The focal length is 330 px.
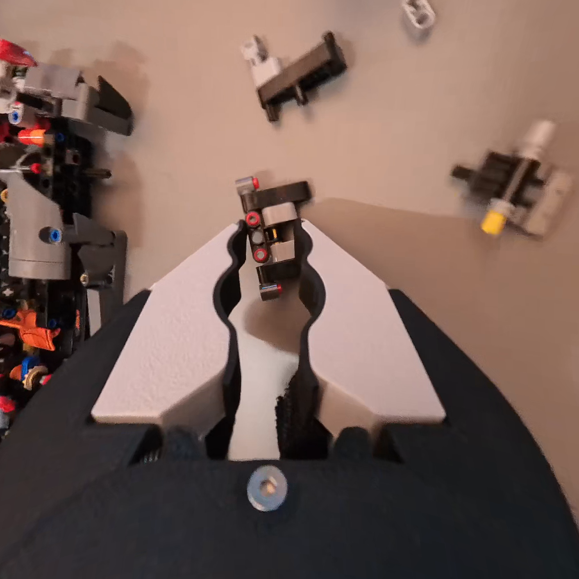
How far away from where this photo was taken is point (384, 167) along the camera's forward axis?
0.459ft

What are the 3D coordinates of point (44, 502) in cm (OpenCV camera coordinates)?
(-3.8, 3.2, 5.2)

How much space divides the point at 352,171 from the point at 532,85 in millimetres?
71

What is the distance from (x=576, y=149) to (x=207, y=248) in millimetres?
139

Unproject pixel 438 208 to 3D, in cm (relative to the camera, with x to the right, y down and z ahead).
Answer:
(6.1, -3.5, 13.7)

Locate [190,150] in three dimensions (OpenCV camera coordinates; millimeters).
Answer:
(-51, -73, 161)

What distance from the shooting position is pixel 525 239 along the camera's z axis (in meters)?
0.132

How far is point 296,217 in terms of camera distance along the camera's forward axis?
0.143 metres

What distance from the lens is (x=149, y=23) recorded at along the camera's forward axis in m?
0.156

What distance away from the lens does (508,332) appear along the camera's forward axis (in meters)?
0.138

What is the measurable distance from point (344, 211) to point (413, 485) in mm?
113

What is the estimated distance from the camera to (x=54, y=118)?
16.0 cm

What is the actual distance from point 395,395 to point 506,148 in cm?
11.4

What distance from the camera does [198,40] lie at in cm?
15.1

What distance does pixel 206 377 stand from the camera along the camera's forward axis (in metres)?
0.071

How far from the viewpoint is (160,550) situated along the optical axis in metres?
0.046
